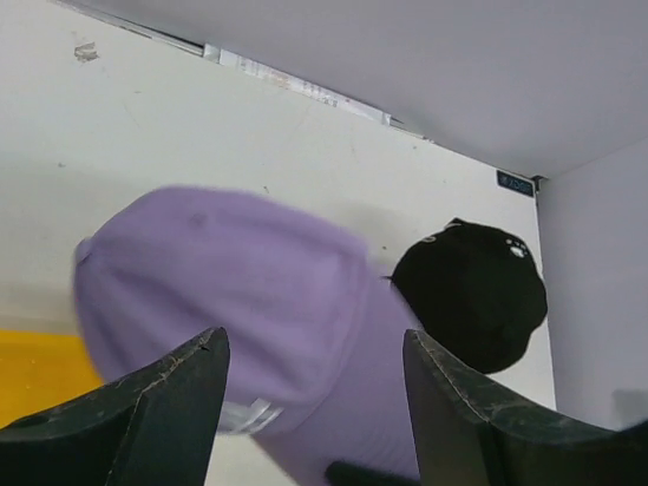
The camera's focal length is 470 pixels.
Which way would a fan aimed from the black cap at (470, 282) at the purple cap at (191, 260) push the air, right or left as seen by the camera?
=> left
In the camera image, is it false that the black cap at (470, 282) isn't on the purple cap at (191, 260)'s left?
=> no
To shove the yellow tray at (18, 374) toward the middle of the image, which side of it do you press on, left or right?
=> left
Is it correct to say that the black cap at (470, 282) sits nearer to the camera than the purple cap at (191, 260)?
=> no
